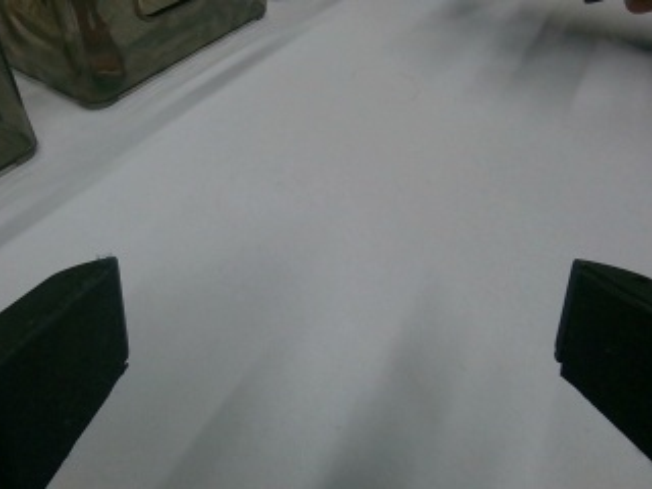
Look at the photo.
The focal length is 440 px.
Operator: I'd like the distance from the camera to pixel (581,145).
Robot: The camera is 25.6 cm from pixel (581,145).
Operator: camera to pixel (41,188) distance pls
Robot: Maybe 17.2 cm.
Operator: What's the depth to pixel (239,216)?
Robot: It's 18.1 cm away.
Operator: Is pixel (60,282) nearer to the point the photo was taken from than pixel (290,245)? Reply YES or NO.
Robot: YES
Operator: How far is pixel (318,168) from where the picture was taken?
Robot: Looks like 20.8 cm.
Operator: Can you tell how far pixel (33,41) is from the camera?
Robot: 18.9 cm.
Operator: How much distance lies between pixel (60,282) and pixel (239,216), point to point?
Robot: About 11.1 cm apart.
